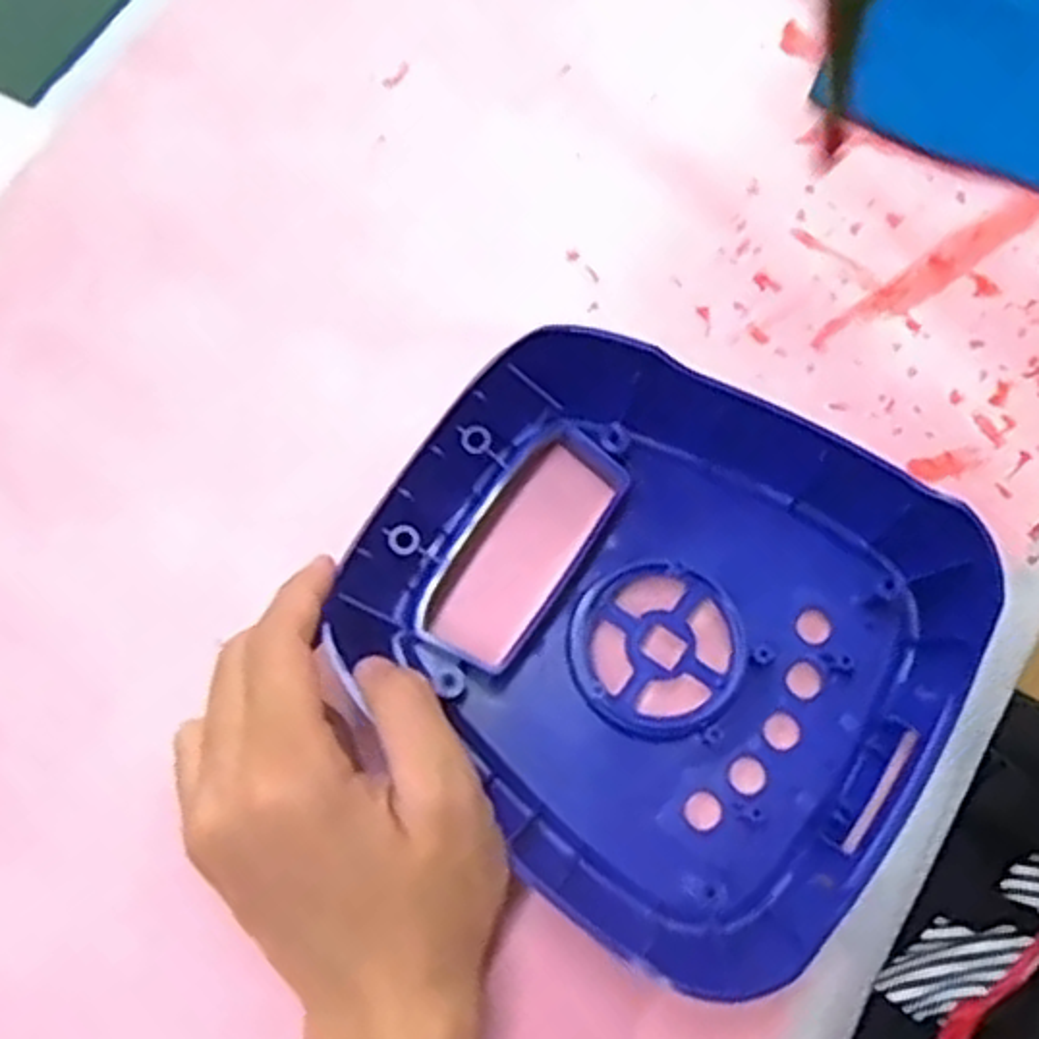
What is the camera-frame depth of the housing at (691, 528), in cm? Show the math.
Edges: (381, 501), (910, 815)
True size across the view: about 19.4 cm
Size in pixels = sqrt((910 - 381)^2 + (815 - 501)^2) = 615 px
Focal length: about 1110 px
Depth = focal length * true size / size in pixels = 1110 * 19.4 / 615 = 35.0 cm
